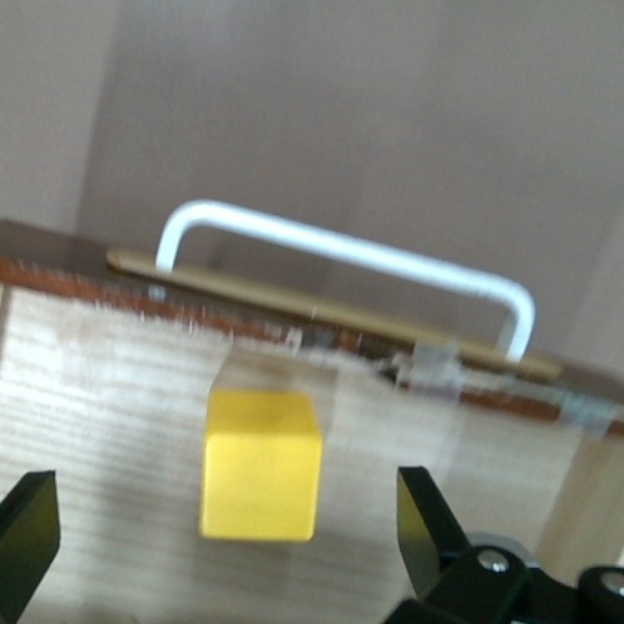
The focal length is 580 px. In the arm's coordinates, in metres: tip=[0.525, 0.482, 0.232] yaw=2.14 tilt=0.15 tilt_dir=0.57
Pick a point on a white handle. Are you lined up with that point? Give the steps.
White handle: at (346, 251)
Where the gripper would land: (246, 266)
Gap right in the image ≈ 0.045 m
Gap up in the image ≈ 0.045 m
Image right, in the arm's axes = (cos(yaw), sin(yaw)) = (cos(2.14), sin(2.14)) = (-0.539, 0.842)
Image up, in the arm's axes = (-sin(yaw), cos(yaw)) = (-0.842, -0.539)
Move = gap right × image right + gap up × image up = 0.045 × (-0.539, 0.842) + 0.045 × (-0.842, -0.539) = (-0.062, 0.014) m
Goal = tip + move = (0.525, 0.482) + (-0.062, 0.014) = (0.463, 0.496) m
Length of the move = √((-0.062)² + 0.014²) = 0.064 m
Lined up (within 0.02 m)? 0.064 ≥ 0.02, so no
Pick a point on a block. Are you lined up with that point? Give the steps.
Block: at (262, 465)
Where the gripper would land: (246, 266)
Gap right in the image ≈ 0.008 m
Gap up in the image ≈ -0.039 m
Image right, in the arm's axes = (cos(yaw), sin(yaw)) = (cos(2.14), sin(2.14)) = (-0.539, 0.842)
Image up, in the arm's axes = (-sin(yaw), cos(yaw)) = (-0.842, -0.539)
Move = gap right × image right + gap up × image up = 0.008 × (-0.539, 0.842) + (-0.039) × (-0.842, -0.539) = (0.029, 0.028) m
Goal = tip + move = (0.525, 0.482) + (0.029, 0.028) = (0.554, 0.510) m
Length of the move = √(0.029² + 0.028²) = 0.040 m
Lined up (within 0.02 m)? 0.040 ≥ 0.02, so no
